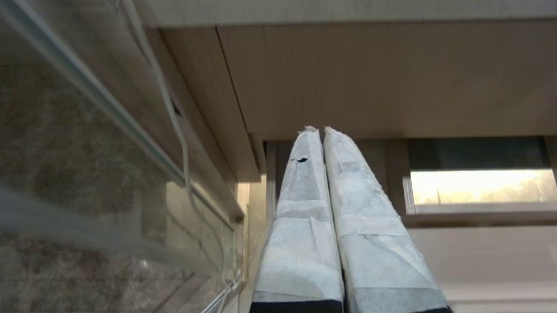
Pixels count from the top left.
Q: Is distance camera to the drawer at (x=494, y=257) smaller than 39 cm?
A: no
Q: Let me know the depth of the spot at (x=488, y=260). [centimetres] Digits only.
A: 72.0
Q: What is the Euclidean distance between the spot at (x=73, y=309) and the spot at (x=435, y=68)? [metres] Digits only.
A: 0.990
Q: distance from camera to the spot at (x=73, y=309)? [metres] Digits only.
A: 0.915
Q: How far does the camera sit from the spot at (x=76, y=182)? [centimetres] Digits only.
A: 27.2
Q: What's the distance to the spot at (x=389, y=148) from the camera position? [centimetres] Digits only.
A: 74.5
